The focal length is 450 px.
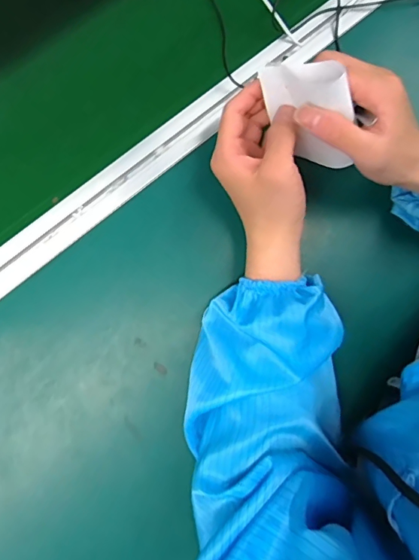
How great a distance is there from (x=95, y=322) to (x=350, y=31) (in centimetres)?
40.7

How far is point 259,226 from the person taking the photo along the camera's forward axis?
374 mm

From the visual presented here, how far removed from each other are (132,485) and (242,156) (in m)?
0.300

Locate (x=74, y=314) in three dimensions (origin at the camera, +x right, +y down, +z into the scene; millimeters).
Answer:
(-130, 30, 439)

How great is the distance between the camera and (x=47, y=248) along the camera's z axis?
44.1 centimetres

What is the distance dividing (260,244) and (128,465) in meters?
0.226

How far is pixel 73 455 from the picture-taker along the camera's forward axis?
42.5cm

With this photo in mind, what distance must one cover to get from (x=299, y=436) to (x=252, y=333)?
84 mm

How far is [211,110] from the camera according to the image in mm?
451

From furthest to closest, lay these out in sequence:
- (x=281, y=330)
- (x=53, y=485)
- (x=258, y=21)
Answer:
(x=258, y=21)
(x=53, y=485)
(x=281, y=330)

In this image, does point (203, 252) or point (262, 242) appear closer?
point (262, 242)

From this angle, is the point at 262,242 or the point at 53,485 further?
the point at 53,485

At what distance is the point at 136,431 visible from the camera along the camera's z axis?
16.87 inches

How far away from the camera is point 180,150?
0.455 metres

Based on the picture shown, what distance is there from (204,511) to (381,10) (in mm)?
515

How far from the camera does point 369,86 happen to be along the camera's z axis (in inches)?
13.19

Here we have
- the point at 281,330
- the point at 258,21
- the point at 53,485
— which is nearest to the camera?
the point at 281,330

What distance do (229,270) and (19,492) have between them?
0.868ft

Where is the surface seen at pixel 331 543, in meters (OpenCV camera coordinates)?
(0.063, 0.132, 0.264)

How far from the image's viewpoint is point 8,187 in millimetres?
428

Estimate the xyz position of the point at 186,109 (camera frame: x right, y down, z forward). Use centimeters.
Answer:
(-2.4, -18.2, 45.1)

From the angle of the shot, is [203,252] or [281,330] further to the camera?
[203,252]

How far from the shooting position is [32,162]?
1.413 feet
